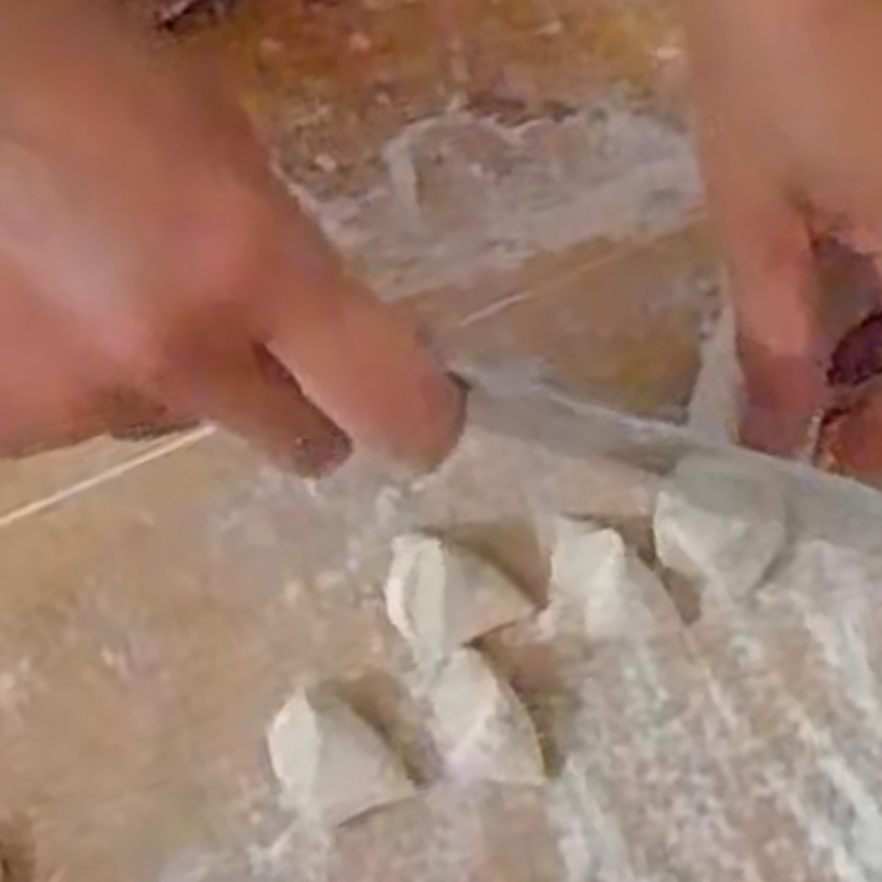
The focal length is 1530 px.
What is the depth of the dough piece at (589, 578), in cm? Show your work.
Endpoints: (589, 522), (589, 638)
Real span ≈ 2.7 cm
Span in pixels = 638 - 522 = 116 px
Depth = focal length * real span / span in pixels = 1530 * 2.7 / 116 = 35.6 cm
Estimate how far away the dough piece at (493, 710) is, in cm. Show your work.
Endpoints: (455, 650), (522, 788)
Real span ≈ 3.4 cm
Span in pixels = sqrt((522 - 455)^2 + (788 - 650)^2) = 153 px
Depth = focal length * real span / span in pixels = 1530 * 3.4 / 153 = 34.0 cm
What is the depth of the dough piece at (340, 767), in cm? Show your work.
Endpoints: (302, 689), (358, 821)
Real span ≈ 3.2 cm
Span in pixels = sqrt((358 - 302)^2 + (821 - 689)^2) = 143 px
Depth = focal length * real span / span in pixels = 1530 * 3.2 / 143 = 34.2 cm
